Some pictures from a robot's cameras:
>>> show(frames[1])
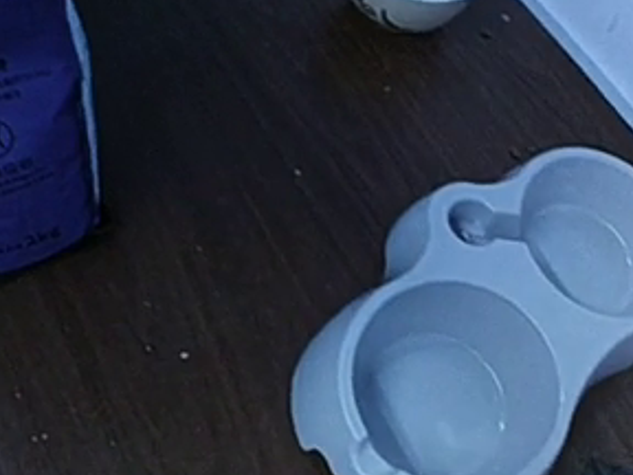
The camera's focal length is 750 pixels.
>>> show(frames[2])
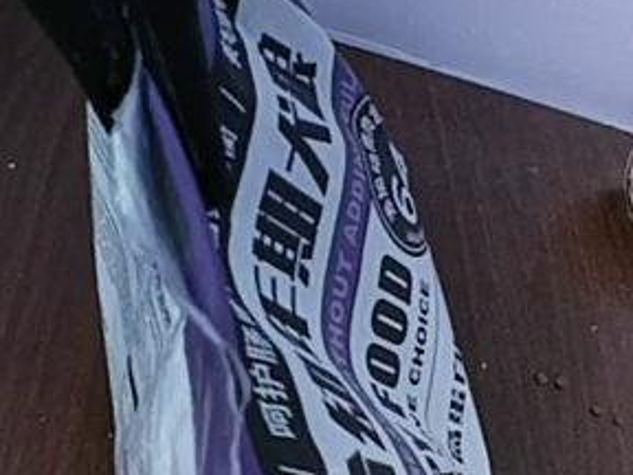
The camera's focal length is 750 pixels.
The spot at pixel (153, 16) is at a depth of 105 mm.
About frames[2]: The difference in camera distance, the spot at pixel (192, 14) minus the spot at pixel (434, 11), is -546 mm.
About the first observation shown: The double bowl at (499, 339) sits 441 mm from the camera.
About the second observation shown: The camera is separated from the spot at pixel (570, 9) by 650 mm.
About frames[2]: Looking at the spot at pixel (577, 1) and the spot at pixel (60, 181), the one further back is the spot at pixel (577, 1).
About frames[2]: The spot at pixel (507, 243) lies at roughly 538 mm from the camera.
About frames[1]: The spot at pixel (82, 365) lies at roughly 411 mm from the camera.
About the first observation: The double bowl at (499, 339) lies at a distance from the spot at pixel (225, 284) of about 170 mm.
